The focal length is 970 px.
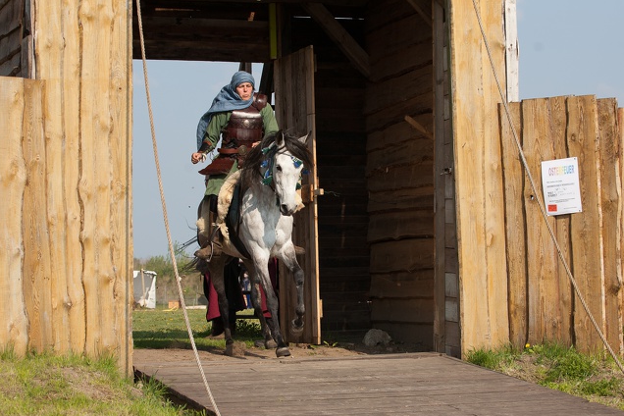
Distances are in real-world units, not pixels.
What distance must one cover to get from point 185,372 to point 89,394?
111 centimetres

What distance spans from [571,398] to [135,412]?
9.53ft

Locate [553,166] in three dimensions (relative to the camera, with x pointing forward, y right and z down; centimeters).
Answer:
(831, 207, -36)

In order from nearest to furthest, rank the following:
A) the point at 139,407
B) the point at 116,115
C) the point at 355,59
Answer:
the point at 139,407 → the point at 116,115 → the point at 355,59

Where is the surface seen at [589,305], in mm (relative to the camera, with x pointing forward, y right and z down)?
(8105, 2320, 817)

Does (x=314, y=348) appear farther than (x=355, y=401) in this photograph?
Yes

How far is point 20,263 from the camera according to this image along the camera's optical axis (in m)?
7.05

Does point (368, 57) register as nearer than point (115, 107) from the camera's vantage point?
No

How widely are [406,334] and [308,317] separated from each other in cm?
135

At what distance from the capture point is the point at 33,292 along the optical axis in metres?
7.07

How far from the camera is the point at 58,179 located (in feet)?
23.6

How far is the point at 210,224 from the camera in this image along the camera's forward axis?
10.0m

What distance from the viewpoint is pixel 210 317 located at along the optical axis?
1156 centimetres

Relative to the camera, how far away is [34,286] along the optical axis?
708cm

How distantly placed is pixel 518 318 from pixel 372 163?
4.64 m

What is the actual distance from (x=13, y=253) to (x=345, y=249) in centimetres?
623

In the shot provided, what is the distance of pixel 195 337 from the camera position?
1247 centimetres

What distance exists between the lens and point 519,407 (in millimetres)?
6247

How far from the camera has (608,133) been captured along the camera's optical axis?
27.2ft

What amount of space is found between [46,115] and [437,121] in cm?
345

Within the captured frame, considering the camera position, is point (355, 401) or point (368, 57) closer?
point (355, 401)

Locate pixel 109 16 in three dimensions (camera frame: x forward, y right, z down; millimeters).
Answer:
(7479, -1551, -1469)

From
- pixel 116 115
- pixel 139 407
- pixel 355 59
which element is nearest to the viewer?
pixel 139 407
